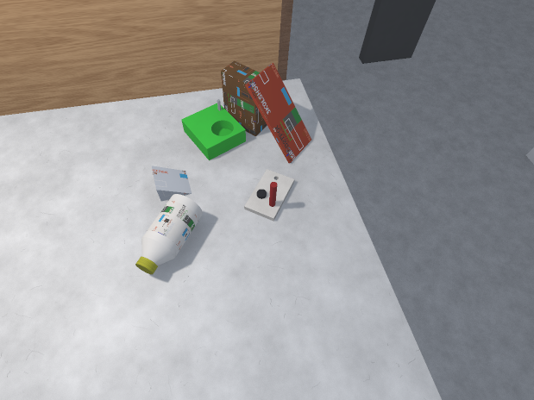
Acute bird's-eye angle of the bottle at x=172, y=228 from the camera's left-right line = 67 degrees
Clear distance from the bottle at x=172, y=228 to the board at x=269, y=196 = 3.0 inches
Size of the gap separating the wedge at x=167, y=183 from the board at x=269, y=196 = 4.1 inches
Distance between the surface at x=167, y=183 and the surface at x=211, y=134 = 5.2 inches
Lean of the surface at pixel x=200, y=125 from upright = 90 degrees
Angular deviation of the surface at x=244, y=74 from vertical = 90 degrees
